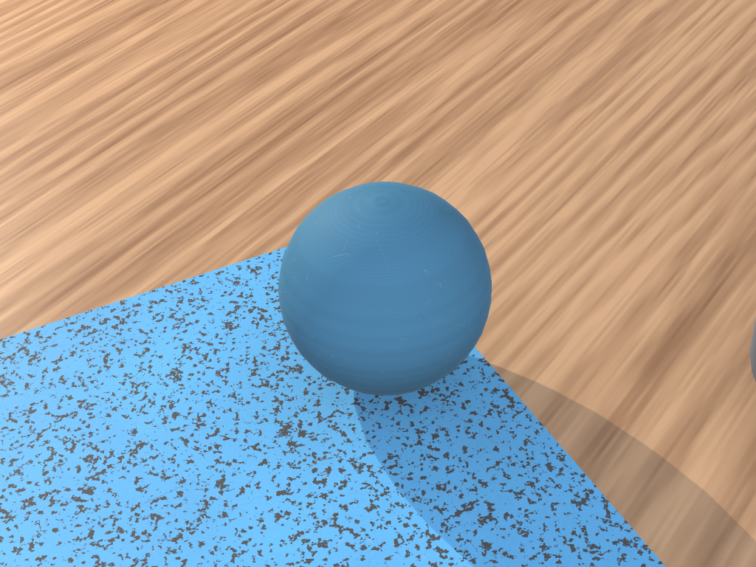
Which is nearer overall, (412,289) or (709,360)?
(412,289)

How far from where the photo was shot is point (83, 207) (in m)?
0.41

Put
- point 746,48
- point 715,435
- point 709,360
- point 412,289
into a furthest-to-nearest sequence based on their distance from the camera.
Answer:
1. point 746,48
2. point 709,360
3. point 715,435
4. point 412,289

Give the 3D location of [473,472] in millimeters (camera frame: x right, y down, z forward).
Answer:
(24, 48, 307)

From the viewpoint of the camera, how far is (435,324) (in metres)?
0.30

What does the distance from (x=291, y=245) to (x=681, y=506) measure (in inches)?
4.64

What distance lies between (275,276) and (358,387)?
0.07m

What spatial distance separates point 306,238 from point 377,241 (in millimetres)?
21

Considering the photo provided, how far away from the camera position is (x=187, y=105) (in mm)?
459

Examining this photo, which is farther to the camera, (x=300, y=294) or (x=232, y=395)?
(x=232, y=395)

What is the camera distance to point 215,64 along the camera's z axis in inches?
19.08

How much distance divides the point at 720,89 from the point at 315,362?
0.22 meters

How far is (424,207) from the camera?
0.998 feet

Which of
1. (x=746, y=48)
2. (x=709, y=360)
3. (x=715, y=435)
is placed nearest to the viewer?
(x=715, y=435)

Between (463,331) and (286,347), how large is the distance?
0.07 meters

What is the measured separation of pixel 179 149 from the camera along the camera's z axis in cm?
43.5

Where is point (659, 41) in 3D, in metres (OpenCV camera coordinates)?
(0.113, -0.097, 0.484)

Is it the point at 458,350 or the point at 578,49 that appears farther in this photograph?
the point at 578,49

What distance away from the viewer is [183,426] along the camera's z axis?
324mm

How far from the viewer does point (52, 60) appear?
1.617 feet

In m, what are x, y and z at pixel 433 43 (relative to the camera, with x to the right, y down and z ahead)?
(0.022, -0.098, 0.491)

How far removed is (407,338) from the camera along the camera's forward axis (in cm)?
29.6

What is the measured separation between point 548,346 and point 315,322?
3.06 inches
